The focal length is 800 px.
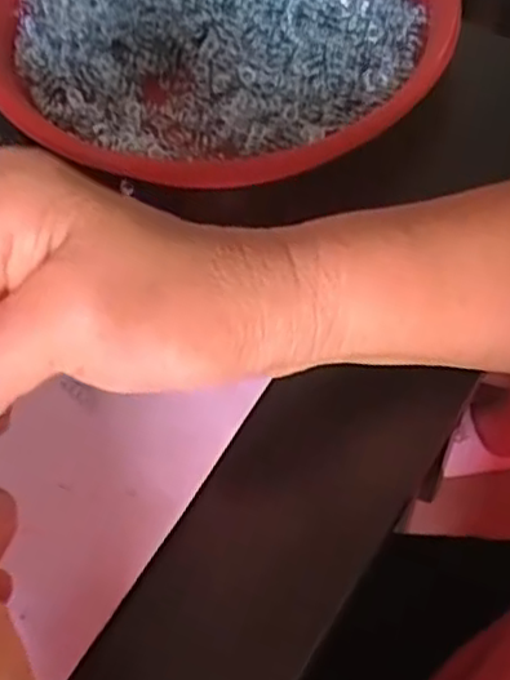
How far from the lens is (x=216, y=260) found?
0.229 meters

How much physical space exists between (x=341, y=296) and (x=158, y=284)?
0.061 meters

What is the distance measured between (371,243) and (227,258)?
5.0 cm

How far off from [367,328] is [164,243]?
73mm

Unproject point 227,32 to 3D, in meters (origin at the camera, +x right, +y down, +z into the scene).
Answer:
(-0.012, -0.147, 0.405)

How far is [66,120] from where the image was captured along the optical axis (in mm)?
400

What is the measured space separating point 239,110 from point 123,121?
5.6 cm

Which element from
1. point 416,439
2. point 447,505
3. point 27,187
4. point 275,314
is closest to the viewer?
point 27,187

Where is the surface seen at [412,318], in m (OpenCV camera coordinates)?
(0.051, -0.007, 0.258)

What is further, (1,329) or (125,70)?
(125,70)

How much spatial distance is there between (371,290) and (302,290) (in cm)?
2.3

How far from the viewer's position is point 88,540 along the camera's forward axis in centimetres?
29.8

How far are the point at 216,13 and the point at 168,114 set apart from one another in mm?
54

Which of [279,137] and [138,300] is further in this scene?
[279,137]

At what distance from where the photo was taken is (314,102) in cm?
39.2

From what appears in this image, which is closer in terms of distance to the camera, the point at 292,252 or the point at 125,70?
the point at 292,252

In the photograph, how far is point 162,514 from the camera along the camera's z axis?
29.7 centimetres

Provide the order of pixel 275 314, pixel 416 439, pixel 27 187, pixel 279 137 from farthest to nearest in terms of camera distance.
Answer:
pixel 279 137 > pixel 416 439 > pixel 275 314 > pixel 27 187

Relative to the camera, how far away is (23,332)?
211 millimetres

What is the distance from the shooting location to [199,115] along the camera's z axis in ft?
1.325

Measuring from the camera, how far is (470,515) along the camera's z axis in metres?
1.061

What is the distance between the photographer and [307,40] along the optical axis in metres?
0.400

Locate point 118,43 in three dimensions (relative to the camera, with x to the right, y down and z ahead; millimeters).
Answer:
(-67, -147, 423)
